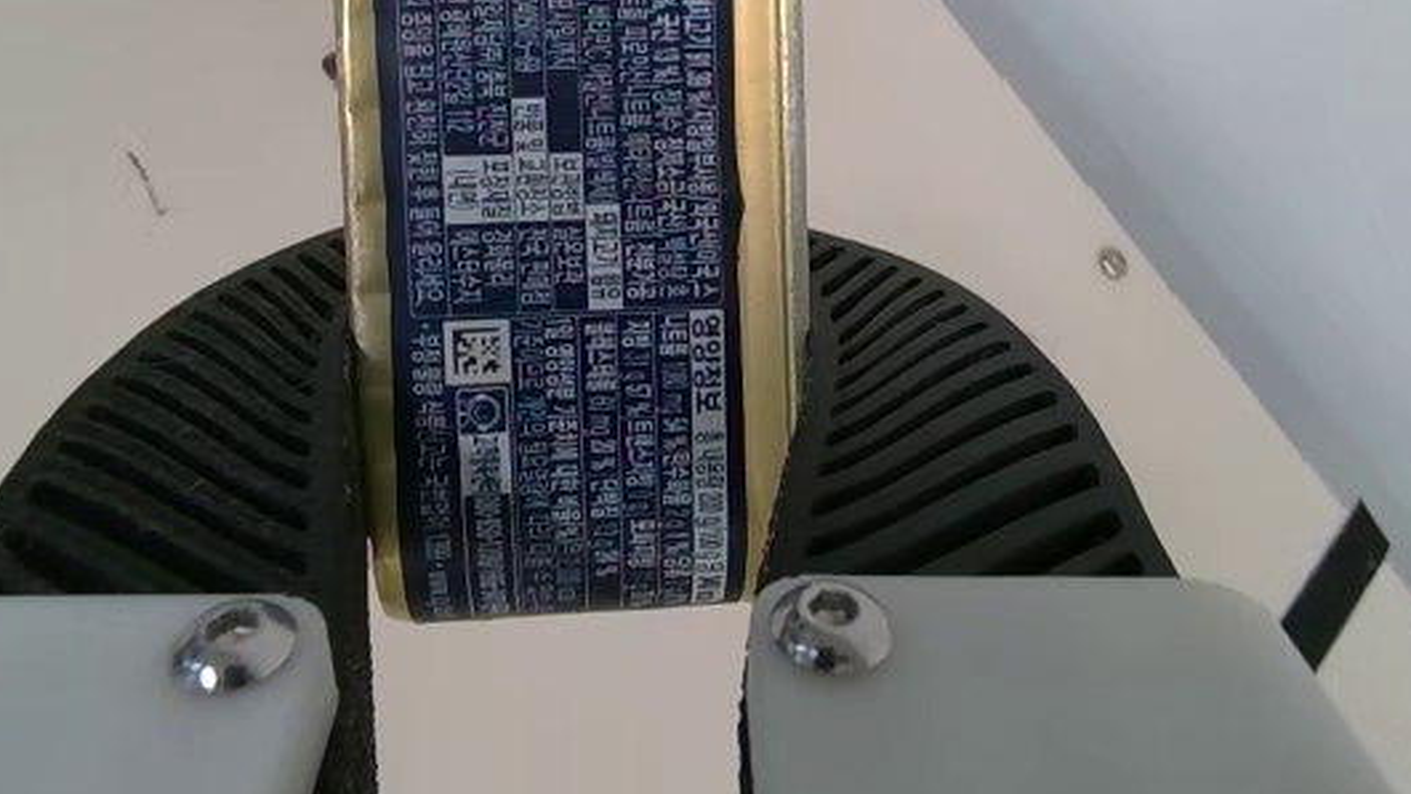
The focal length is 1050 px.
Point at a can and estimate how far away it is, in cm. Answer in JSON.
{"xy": [571, 75], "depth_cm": 10.1}
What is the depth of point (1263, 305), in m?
0.503
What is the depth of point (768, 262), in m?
0.103
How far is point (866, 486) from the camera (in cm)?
8.4
